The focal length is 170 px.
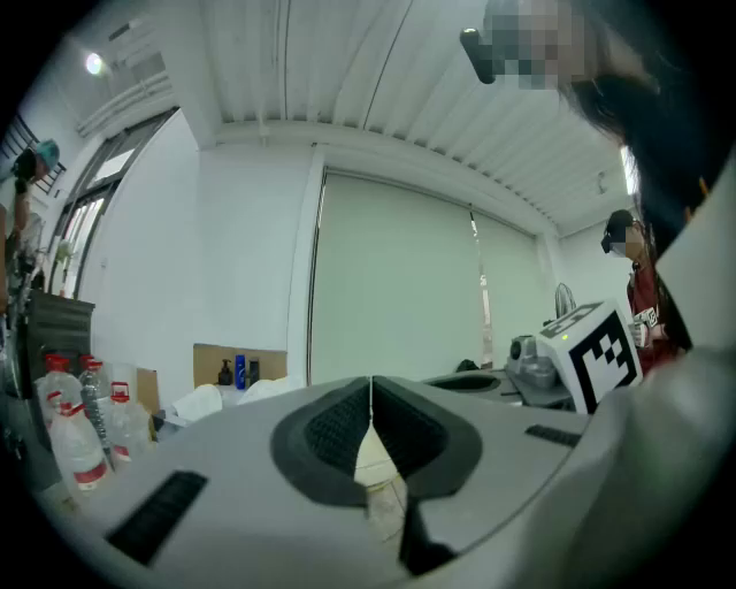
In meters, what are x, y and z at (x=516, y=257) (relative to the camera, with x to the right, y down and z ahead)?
(1.995, -0.475, 1.884)

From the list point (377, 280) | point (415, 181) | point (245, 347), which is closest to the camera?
point (245, 347)

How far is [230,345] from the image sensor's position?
2.670 ft

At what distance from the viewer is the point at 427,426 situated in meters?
0.058

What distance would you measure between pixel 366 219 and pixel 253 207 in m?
0.858

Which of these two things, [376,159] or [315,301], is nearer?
[315,301]

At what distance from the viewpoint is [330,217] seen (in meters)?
1.286

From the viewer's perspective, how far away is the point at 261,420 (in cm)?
5.3

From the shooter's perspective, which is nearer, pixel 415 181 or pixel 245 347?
pixel 245 347

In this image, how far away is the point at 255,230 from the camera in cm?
97.0

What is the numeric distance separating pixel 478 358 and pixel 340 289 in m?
1.465

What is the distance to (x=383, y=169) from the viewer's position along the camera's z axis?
1398 mm

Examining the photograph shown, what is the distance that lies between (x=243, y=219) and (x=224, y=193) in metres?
0.314

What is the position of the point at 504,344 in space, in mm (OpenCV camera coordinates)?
(1479, 570, 1561)

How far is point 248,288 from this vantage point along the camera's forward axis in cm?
90.4

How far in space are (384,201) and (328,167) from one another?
60.2cm

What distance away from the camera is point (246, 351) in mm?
812
